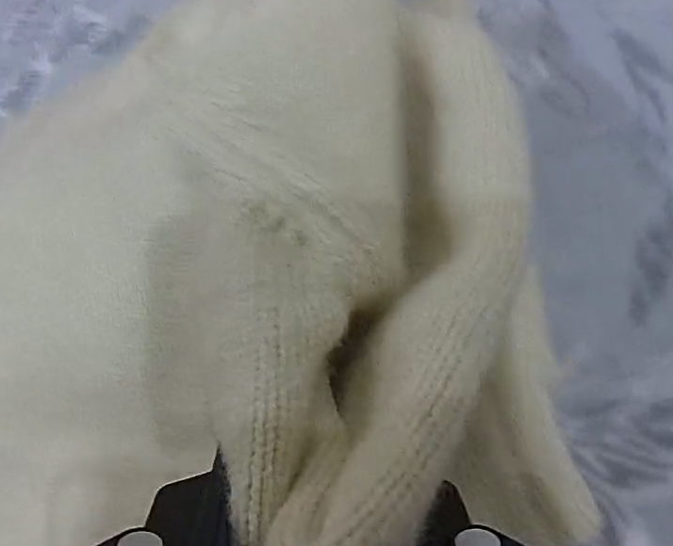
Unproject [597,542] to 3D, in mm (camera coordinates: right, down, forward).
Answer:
(72, 72, 135)

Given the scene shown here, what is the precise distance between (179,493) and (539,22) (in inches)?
8.32

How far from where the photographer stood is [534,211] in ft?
0.601

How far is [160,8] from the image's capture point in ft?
1.201

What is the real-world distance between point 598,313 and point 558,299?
13 millimetres

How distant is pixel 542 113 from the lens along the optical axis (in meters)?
0.194

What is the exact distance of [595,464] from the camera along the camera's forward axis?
0.145m

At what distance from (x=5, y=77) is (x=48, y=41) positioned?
0.070m

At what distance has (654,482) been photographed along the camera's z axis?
0.134 metres

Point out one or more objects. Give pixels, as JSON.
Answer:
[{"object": "cream garment", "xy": [205, 243]}]

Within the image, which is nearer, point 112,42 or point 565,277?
point 565,277

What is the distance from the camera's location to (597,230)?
17.0cm

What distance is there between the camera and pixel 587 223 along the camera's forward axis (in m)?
0.172

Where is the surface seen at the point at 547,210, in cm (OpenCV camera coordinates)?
(6.9, -2.1, 18.1)

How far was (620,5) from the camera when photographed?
19.4cm

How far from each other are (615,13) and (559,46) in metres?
0.029
